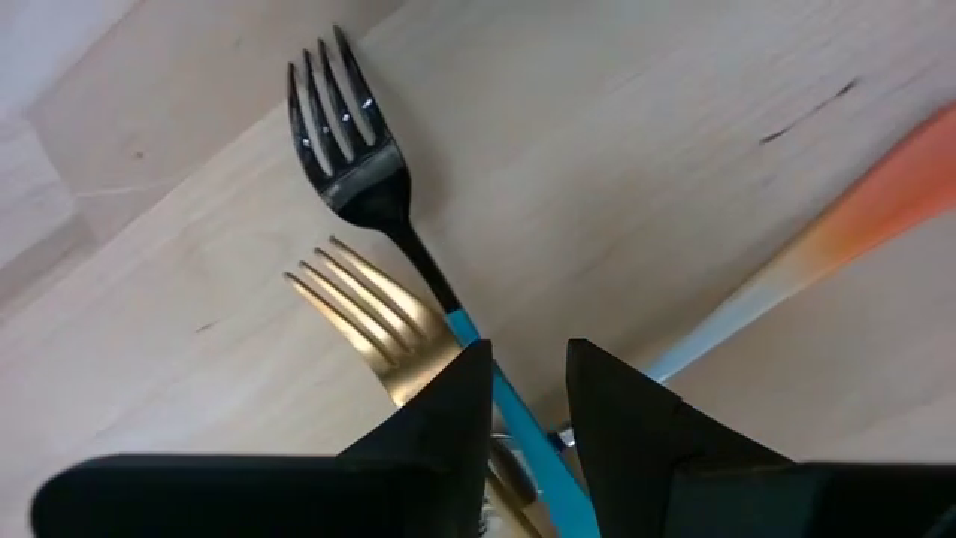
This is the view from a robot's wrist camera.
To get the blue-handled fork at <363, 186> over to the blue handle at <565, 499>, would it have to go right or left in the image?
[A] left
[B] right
B

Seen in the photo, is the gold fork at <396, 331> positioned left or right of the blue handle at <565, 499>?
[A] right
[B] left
B

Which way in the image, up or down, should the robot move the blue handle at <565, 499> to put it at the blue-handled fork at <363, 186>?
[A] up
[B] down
A

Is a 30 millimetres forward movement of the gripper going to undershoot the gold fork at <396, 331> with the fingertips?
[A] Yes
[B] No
B

